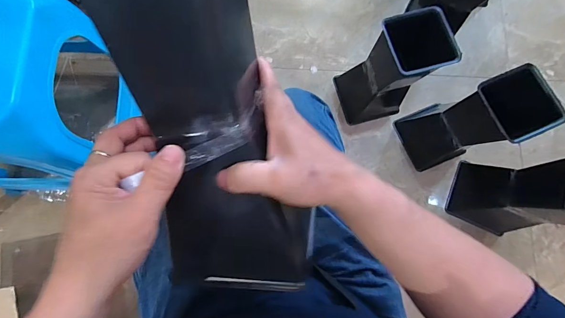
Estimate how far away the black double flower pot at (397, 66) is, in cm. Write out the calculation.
Opposite edges: (341, 109), (447, 20)
Actual size ≈ 32.0 cm
Size in pixels = √((447 − 341)² + (109 − 20)²) = 138 px
Focal length ≈ 310 px
Distance = focal length × actual size ÷ size in pixels = 310 × 32.0 ÷ 138 = 71.9 cm
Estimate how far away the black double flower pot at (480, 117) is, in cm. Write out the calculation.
Opposite edges: (405, 152), (552, 91)
Actual size ≈ 35.3 cm
Size in pixels = √((552 − 405)² + (152 − 91)²) = 159 px
Distance = focal length × actual size ÷ size in pixels = 310 × 35.3 ÷ 159 = 68.8 cm
